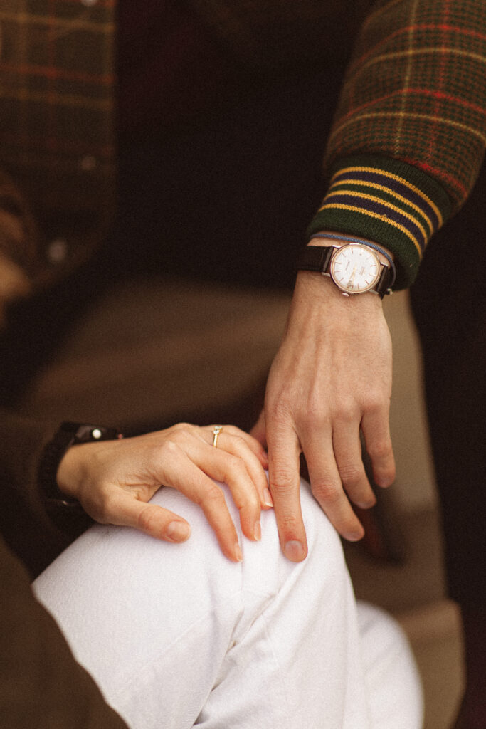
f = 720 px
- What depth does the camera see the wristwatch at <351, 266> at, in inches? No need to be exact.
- About 20 inches.
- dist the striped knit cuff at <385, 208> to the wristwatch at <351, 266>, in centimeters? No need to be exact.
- About 5 centimeters, straight-line.
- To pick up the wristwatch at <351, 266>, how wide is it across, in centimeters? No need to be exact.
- It's about 4 centimeters across.
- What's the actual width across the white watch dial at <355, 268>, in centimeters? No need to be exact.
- Approximately 3 centimeters.
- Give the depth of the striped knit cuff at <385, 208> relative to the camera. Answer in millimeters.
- Roughly 500 millimeters.
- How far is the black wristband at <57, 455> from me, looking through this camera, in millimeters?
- About 498 millimeters from the camera.
